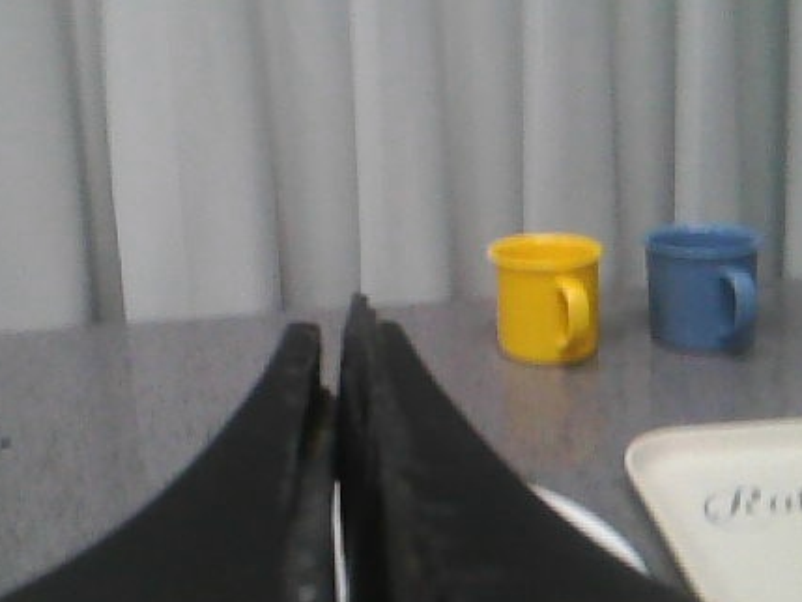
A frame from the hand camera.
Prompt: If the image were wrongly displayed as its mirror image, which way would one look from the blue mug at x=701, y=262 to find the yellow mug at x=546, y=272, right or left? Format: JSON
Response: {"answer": "right"}

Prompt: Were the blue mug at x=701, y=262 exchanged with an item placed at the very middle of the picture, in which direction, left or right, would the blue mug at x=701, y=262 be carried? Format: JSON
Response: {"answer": "left"}

